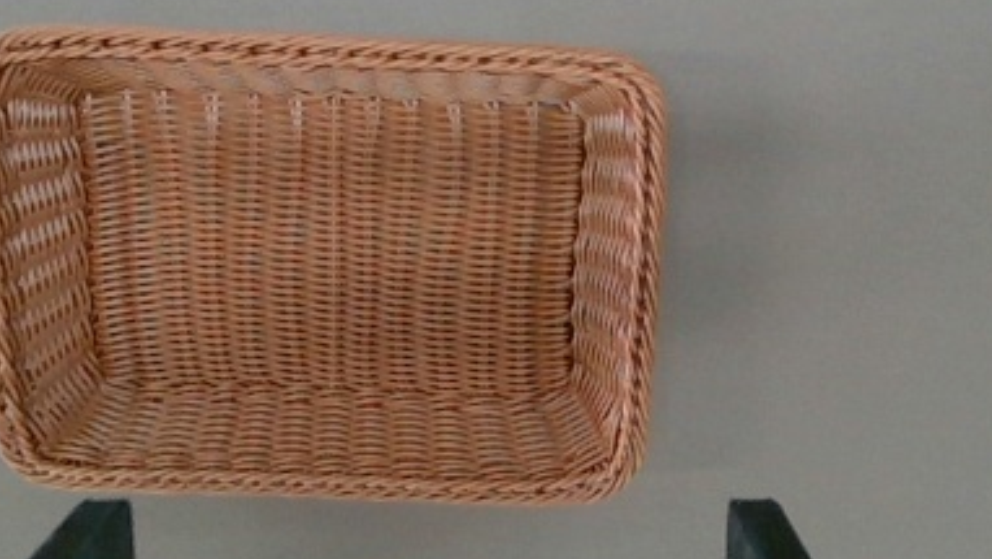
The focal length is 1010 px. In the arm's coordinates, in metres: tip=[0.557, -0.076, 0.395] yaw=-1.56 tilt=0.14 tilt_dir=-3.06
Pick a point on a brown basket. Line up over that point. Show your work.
Brown basket: pixel (284, 261)
Spot straight below the gripper: (469, 95)
Gap right in the image: about -0.106 m
Gap up in the image: about -0.095 m
Image right, in the arm's axes = (cos(yaw), sin(yaw)) = (cos(-1.56), sin(-1.56)) = (0.011, -1.000)
Image up, in the arm's axes = (-sin(yaw), cos(yaw)) = (1.000, 0.011)
Move = gap right * image right + gap up * image up = -0.106 * (0.011, -1.000) + (-0.095) * (1.000, 0.011) = (-0.096, 0.105) m
New position = tip + move = (0.557, -0.076) + (-0.096, 0.105) = (0.461, 0.029) m
Distance to move = sqrt((-0.096)^2 + 0.105^2) = 0.142 m
Lined up to begin with (within 0.02 m)? 0.142 >= 0.02, so no
